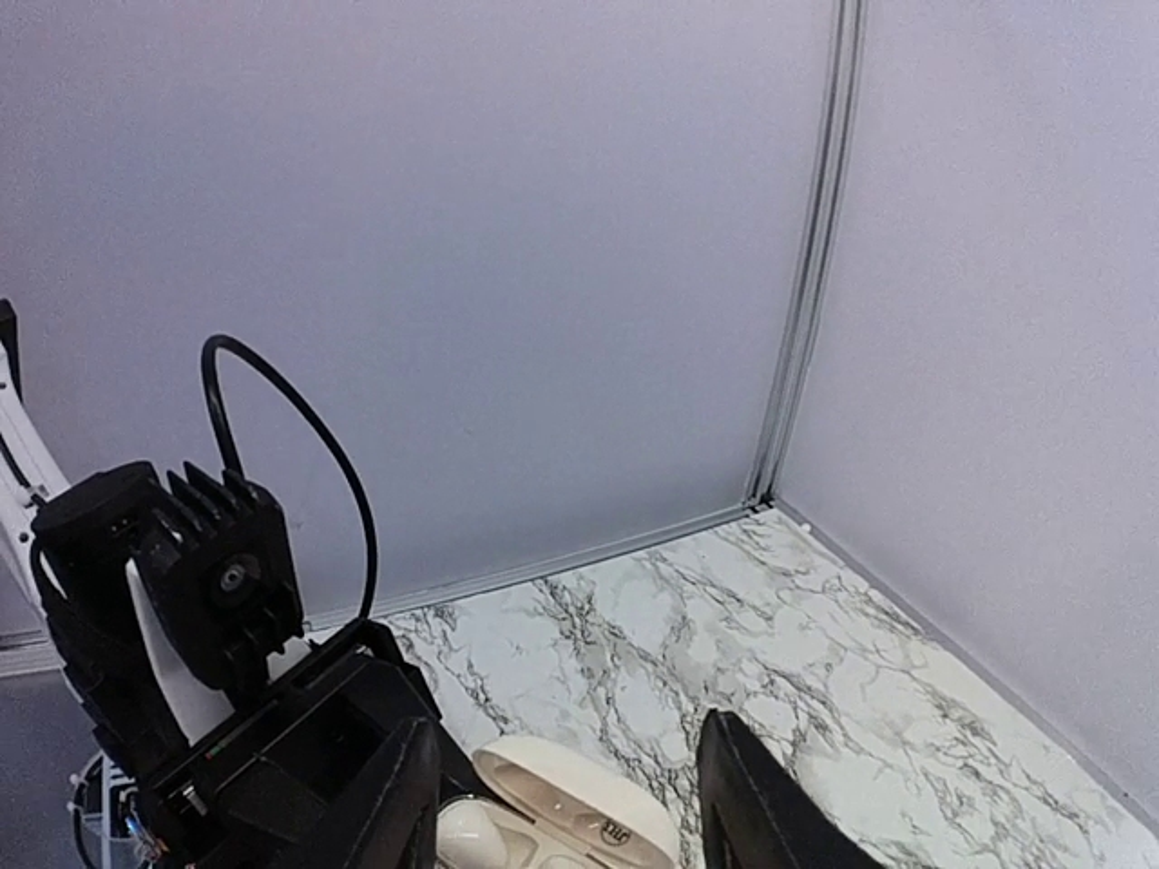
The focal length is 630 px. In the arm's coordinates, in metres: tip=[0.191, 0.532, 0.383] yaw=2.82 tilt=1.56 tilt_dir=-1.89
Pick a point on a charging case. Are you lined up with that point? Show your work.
Charging case: pixel (582, 815)
Spot straight below the gripper: (553, 863)
Error right in the picture: about 0.006 m
Error up in the picture: about 0.011 m
Picture right, in the arm's axes = (cos(yaw), sin(yaw)) = (cos(2.82), sin(2.82)) = (-0.949, 0.316)
Picture up, in the arm's axes = (-sin(yaw), cos(yaw)) = (-0.316, -0.949)
Move = error right * picture right + error up * picture up = 0.006 * (-0.949, 0.316) + 0.011 * (-0.316, -0.949) = (-0.009, -0.009) m
New position = tip + move = (0.191, 0.532) + (-0.009, -0.009) = (0.182, 0.523) m
Distance to move = sqrt((-0.009)^2 + (-0.009)^2) = 0.013 m
Lined up (within 0.02 m)? 0.013 < 0.02, so yes
